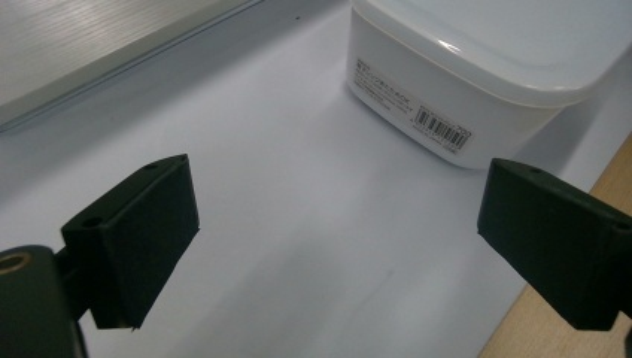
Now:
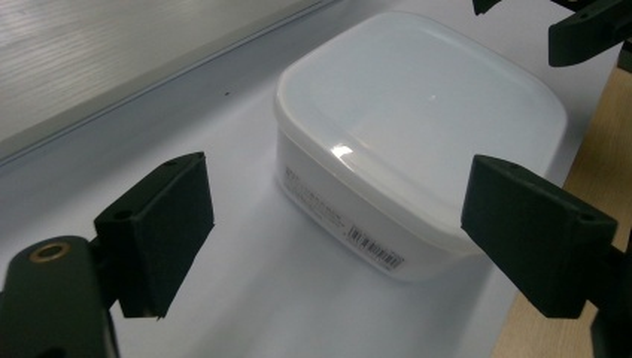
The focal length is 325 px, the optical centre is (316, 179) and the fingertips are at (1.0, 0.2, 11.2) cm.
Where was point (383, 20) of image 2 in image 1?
out of view
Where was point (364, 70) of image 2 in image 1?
out of view
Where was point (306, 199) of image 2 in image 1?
[375, 90]
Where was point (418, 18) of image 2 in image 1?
out of view
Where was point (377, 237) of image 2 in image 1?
[445, 111]
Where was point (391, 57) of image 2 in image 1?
out of view
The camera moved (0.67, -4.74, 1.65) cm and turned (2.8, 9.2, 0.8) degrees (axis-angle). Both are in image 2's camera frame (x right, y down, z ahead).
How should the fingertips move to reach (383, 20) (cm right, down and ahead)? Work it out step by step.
In image 1: out of view, so can't triangulate
Depth ≈ 17.1 cm
Right of the camera = (x − centre x) × depth ÷ focal length = (383 − 316) × 17.1 ÷ 325 = 3.5 cm
Down from the camera = (y − centre y) × depth ÷ focal length = (20 − 179) × 17.1 ÷ 325 = -8.4 cm
From the fingertips = (right, down, depth) − fingertips = (3.5, -8.4, 17.1) − (1.0, 0.2, 11.2) = (2.5, -8.6, 5.9) cm
Would the fingertips close on that exact spot? no
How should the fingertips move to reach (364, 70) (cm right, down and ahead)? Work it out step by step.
In image 1: out of view, so can't triangulate
Depth ≈ 14.3 cm
Right of the camera = (x − centre x) × depth ÷ focal length = (364 − 316) × 14.3 ÷ 325 = 2.1 cm
Down from the camera = (y − centre y) × depth ÷ focal length = (70 − 179) × 14.3 ÷ 325 = -4.8 cm
From the fingertips = (right, down, depth) − fingertips = (2.1, -4.8, 14.3) − (1.0, 0.2, 11.2) = (1.1, -5.0, 3.1) cm
Would the fingertips close on that exact spot? no
